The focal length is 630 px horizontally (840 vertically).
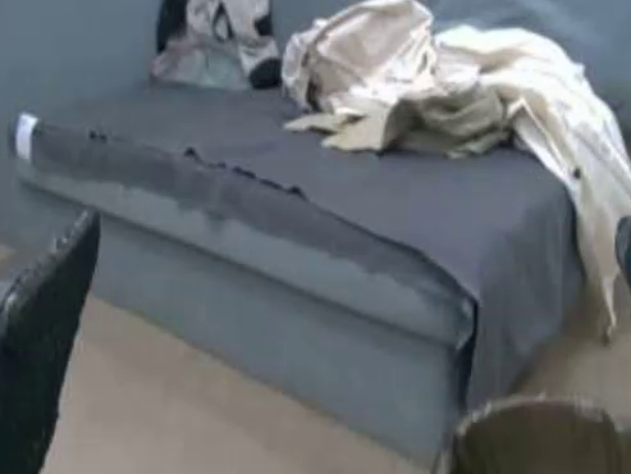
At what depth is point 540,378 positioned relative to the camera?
116.1 centimetres

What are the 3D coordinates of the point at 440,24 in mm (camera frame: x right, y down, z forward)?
(284, -359, 1436)

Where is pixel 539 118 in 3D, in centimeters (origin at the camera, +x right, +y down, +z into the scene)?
(40.1, -15.9, 114.4)

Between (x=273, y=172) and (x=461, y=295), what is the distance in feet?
1.307

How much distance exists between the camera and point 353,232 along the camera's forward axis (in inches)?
36.94

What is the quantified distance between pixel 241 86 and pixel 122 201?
1.770 ft

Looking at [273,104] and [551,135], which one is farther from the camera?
[273,104]

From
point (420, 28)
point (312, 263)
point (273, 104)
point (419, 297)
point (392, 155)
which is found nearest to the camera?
point (419, 297)

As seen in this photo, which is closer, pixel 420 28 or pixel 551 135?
pixel 551 135

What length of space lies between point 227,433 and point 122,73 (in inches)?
42.48

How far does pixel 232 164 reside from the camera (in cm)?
111.7

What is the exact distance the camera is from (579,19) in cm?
127.7

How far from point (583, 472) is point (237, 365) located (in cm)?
71.3

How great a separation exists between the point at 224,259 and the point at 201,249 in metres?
0.064

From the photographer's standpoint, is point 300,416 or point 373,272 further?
point 300,416

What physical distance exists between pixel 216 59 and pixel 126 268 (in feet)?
2.041

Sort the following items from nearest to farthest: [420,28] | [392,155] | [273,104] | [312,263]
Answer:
[312,263], [392,155], [420,28], [273,104]

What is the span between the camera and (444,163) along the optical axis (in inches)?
44.93

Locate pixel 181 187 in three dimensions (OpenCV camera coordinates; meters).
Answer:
(-0.251, -0.069, 1.172)

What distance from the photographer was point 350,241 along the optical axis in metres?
0.947

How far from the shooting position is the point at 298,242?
1012 mm

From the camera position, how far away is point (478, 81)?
1.184 metres

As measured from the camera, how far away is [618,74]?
127.6 centimetres
